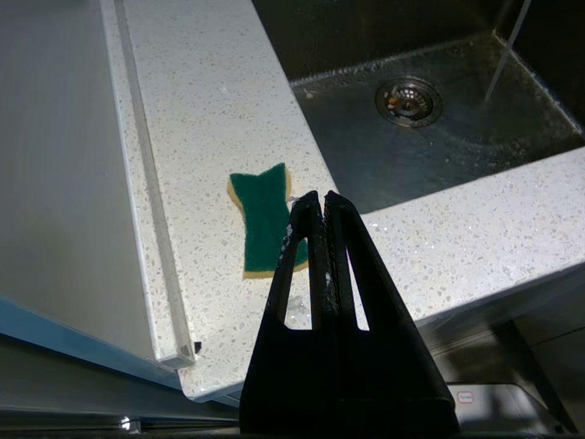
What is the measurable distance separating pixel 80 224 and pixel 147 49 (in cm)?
26.8

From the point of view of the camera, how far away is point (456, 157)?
0.66 meters

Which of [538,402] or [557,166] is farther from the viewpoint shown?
[538,402]

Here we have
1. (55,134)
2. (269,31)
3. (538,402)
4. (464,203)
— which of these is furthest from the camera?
(538,402)

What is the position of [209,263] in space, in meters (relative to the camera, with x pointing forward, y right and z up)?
(0.324, -0.068, -0.036)

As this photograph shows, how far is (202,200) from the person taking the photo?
351mm

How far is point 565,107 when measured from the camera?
0.68 metres

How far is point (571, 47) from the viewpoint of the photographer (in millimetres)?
652

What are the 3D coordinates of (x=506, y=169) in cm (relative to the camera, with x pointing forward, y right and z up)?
(64.5, 34.7, 8.1)

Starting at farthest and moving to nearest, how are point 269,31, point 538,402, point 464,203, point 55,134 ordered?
point 538,402 → point 269,31 → point 464,203 → point 55,134

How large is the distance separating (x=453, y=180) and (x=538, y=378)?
2.503 ft

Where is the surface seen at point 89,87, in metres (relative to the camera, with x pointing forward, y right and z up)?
(0.348, -0.179, 0.116)

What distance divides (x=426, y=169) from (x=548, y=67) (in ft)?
0.98

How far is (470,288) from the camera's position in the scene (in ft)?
1.03

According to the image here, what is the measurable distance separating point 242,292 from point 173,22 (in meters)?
0.34

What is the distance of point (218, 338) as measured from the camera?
11.64 inches

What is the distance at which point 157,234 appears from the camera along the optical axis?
32.4 centimetres

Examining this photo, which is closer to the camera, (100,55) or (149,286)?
(149,286)

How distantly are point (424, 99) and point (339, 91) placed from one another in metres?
0.15

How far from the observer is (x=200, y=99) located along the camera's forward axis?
0.41 m

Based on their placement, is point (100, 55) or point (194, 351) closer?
point (194, 351)

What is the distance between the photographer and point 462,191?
354 mm

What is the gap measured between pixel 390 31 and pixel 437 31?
10.1 cm
